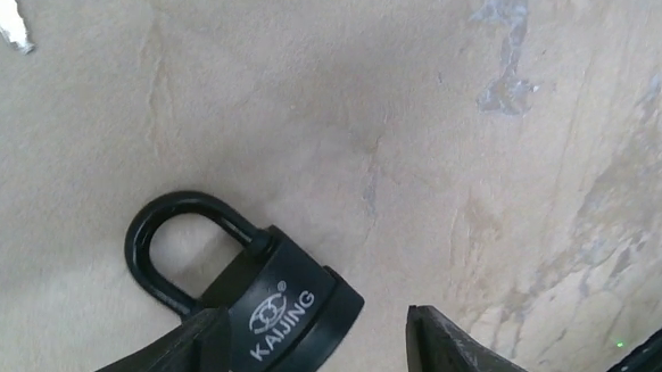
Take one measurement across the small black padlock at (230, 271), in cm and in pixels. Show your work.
Physical size ≈ 8.7 cm
Opposite edges: (156, 199), (323, 362)
Apparent size = √((323 − 156)² + (362 − 199)²) = 233 px
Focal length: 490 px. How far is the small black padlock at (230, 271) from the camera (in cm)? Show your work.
Distance from the camera = focal length × physical size ÷ apparent size = 490 × 8.7 ÷ 233 = 18.3 cm
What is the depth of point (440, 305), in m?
0.256
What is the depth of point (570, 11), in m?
0.228
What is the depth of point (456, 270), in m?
0.253
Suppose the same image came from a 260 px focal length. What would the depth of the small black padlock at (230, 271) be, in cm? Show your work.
Distance from the camera = focal length × physical size ÷ apparent size = 260 × 8.7 ÷ 233 = 9.7 cm
